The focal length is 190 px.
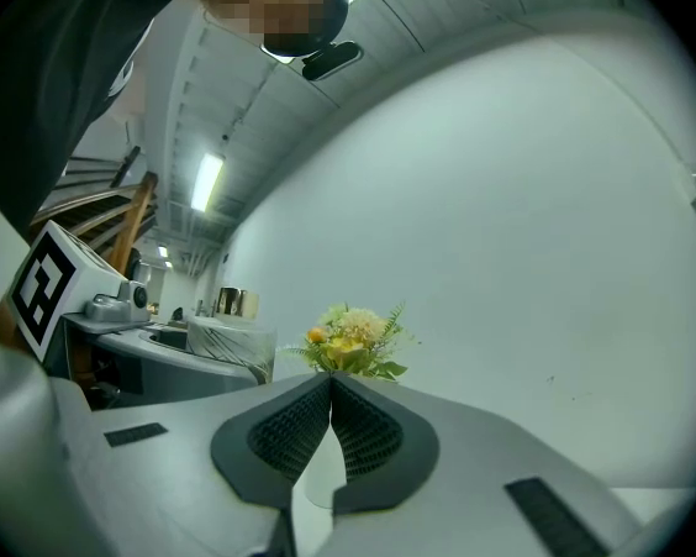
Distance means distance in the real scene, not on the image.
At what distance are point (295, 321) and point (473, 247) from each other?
2.390 ft

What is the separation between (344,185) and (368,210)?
0.24m

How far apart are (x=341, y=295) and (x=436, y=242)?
360mm

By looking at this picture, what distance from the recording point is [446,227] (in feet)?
1.49

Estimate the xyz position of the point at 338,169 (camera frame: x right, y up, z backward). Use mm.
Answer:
(-43, 565, -884)

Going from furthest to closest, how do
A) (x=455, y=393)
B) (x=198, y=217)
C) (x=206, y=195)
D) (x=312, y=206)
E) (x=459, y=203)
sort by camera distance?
(x=198, y=217) > (x=206, y=195) > (x=312, y=206) > (x=459, y=203) > (x=455, y=393)

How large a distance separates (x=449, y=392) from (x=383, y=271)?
366mm

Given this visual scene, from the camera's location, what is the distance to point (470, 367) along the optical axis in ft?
1.12

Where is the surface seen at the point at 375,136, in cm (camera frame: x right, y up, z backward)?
(14.1, 67.7, -75.9)

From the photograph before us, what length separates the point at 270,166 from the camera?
1.66 meters

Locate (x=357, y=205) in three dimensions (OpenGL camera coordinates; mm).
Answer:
(40, 296, -728)

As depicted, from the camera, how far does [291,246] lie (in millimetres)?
997

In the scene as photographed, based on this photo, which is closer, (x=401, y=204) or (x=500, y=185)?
(x=500, y=185)

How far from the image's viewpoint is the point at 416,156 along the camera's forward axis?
57.3cm

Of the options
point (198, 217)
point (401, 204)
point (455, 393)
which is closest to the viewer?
point (455, 393)

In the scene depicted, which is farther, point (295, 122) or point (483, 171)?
point (295, 122)

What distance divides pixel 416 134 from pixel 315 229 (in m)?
0.61

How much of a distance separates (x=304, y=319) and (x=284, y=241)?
21.08 inches

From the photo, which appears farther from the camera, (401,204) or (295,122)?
(295,122)

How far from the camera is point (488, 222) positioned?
37.9 cm

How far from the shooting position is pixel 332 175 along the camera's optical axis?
90.5 centimetres

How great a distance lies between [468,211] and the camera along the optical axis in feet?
1.37

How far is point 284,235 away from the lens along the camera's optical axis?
3.610 feet
